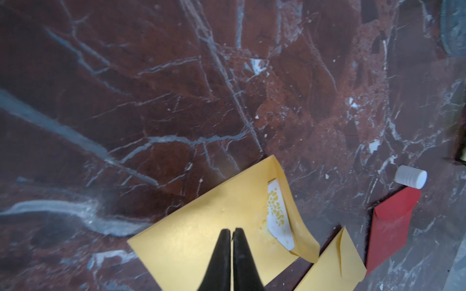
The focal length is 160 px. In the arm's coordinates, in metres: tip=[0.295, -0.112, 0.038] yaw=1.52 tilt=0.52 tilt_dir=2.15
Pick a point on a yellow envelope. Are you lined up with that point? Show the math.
Yellow envelope: at (201, 242)
Going straight down, the gripper lands at: (217, 213)
Gap right in the image ≈ -0.012 m
Gap up in the image ≈ -0.020 m
Image right, in the arm's axes = (cos(yaw), sin(yaw)) = (cos(1.52), sin(1.52)) = (0.051, 0.999)
Image up, in the arm's axes = (-sin(yaw), cos(yaw)) = (-0.999, 0.051)
Move = gap right × image right + gap up × image up = -0.012 × (0.051, 0.999) + (-0.020) × (-0.999, 0.051) = (0.019, -0.013) m
Target = tip + move = (0.295, -0.112) + (0.019, -0.013) = (0.314, -0.125) m
Distance to move = √(0.019² + (-0.013)²) = 0.023 m
Lined up (within 0.02 m)? 0.023 ≥ 0.02, so no
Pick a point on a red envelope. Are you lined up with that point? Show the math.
Red envelope: at (391, 226)
Going straight down, the gripper lands at: (217, 213)
Gap right in the image ≈ 0.256 m
Gap up in the image ≈ -0.082 m
Image right, in the arm's axes = (cos(yaw), sin(yaw)) = (cos(1.52), sin(1.52)) = (0.051, 0.999)
Image up, in the arm's axes = (-sin(yaw), cos(yaw)) = (-0.999, 0.051)
Move = gap right × image right + gap up × image up = 0.256 × (0.051, 0.999) + (-0.082) × (-0.999, 0.051) = (0.095, 0.252) m
Target = tip + move = (0.295, -0.112) + (0.095, 0.252) = (0.390, 0.140) m
Distance to move = √(0.095² + 0.252²) = 0.269 m
Lined up (within 0.02 m)? 0.269 ≥ 0.02, so no
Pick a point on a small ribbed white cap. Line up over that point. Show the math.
Small ribbed white cap: at (411, 176)
Going straight down, the gripper lands at: (217, 213)
Gap right in the image ≈ 0.254 m
Gap up in the image ≈ -0.008 m, after correcting for the viewing angle (in raw pixels, the point is above the landing spot)
Image right, in the arm's axes = (cos(yaw), sin(yaw)) = (cos(1.52), sin(1.52)) = (0.051, 0.999)
Image up, in the arm's axes = (-sin(yaw), cos(yaw)) = (-0.999, 0.051)
Move = gap right × image right + gap up × image up = 0.254 × (0.051, 0.999) + (-0.008) × (-0.999, 0.051) = (0.021, 0.253) m
Target = tip + move = (0.295, -0.112) + (0.021, 0.253) = (0.316, 0.141) m
Distance to move = √(0.021² + 0.253²) = 0.254 m
Lined up to begin with (within 0.02 m)? 0.254 ≥ 0.02, so no
